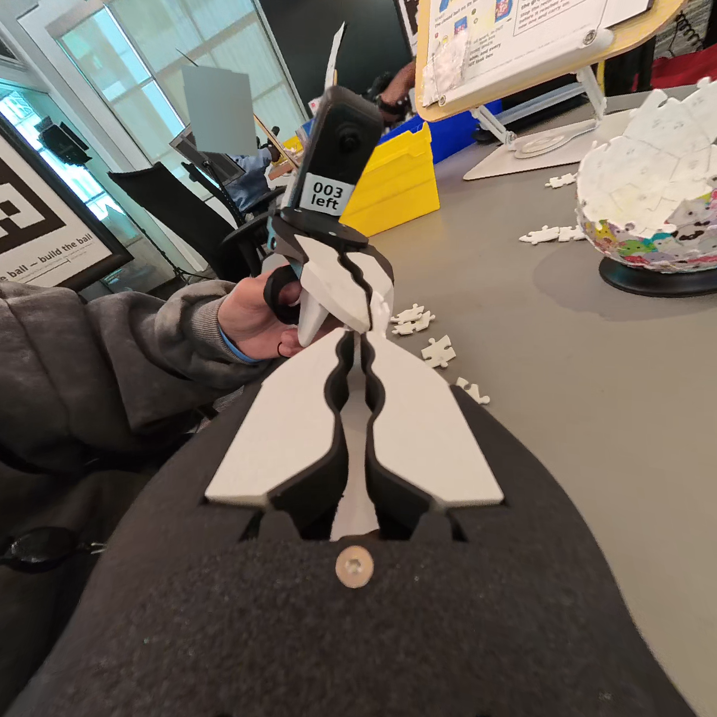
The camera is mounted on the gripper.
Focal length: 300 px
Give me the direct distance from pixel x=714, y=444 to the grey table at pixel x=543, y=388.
3.1in
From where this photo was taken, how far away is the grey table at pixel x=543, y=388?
8.0in
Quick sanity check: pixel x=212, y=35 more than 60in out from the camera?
Yes
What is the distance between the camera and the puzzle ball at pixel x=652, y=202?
9.7in
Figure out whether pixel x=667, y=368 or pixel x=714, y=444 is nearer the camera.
Pixel x=714, y=444
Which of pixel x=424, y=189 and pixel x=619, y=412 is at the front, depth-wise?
Pixel x=619, y=412
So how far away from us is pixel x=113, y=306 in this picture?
11.7in
